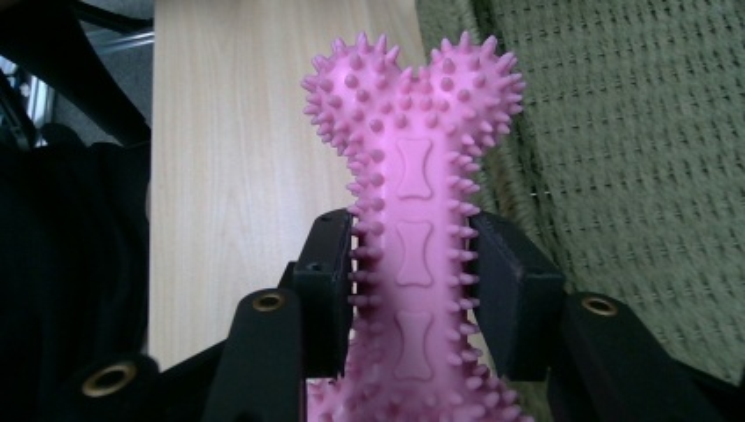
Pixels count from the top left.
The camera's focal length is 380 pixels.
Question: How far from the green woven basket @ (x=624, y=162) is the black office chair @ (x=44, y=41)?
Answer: 578mm

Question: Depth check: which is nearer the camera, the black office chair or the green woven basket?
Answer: the green woven basket

